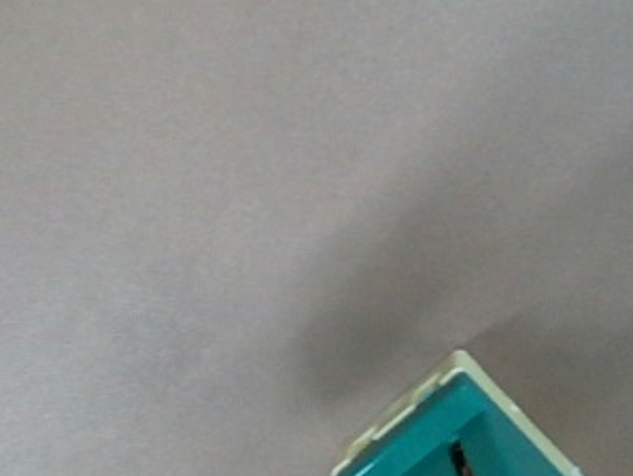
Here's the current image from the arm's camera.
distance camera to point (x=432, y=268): 20.6 cm
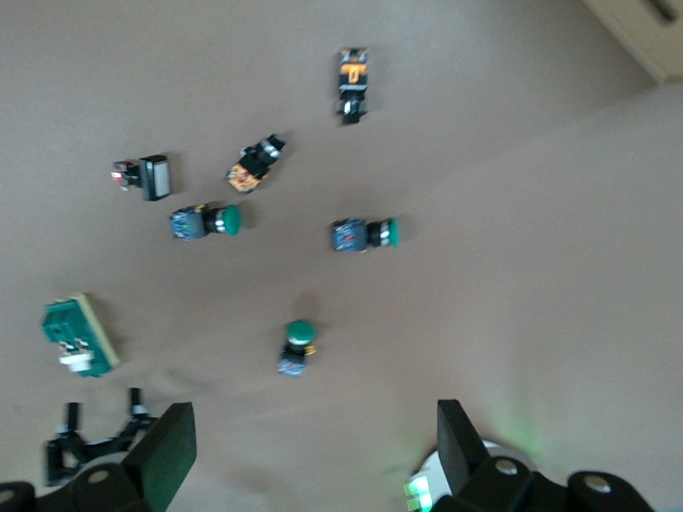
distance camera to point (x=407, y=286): 56.1 cm
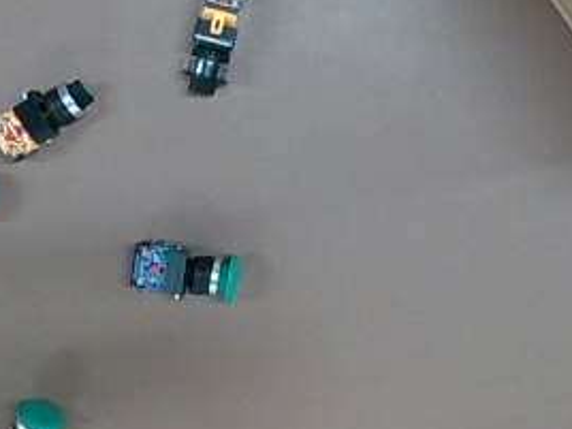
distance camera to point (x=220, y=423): 66.3 cm
